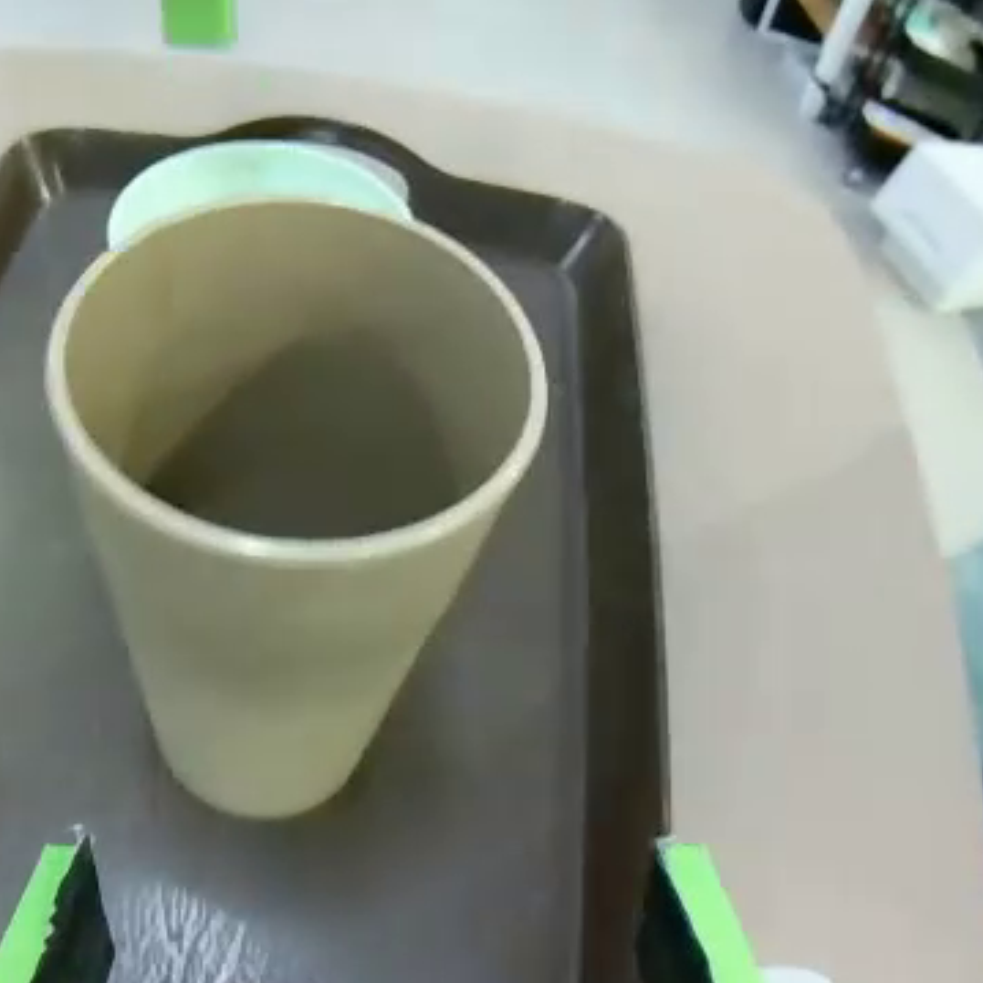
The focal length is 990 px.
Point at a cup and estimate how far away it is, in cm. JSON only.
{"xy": [302, 387], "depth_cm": 23.6}
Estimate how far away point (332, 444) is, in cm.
25.0
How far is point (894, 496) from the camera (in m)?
0.398
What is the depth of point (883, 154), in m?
2.176
